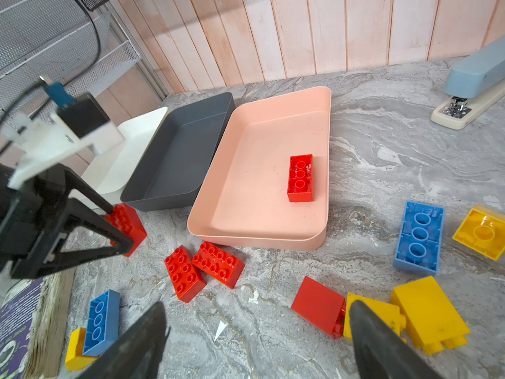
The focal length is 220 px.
Spin the picture half a turn in its own plane. Which side of the blue brick near (418, 247) is the red lego near (320, 304) on then, right or left?
Right.
If the image were rotated by four quarter turns, would the yellow brick near (436, 325) sit on the left or right?
Right.
From the camera's view, does the yellow brick near (436, 325) add to the count of things on the gripper's right side?
Yes.
Which way, leftward or rightward in the camera's view, must the red lego near (320, 304) be slid to knock into the blue brick near (418, 247)?
Rightward.
If the photo were rotated 90 degrees clockwise, which would be further right: the blue brick near (418, 247) or the yellow brick near (436, 325)?
The blue brick.
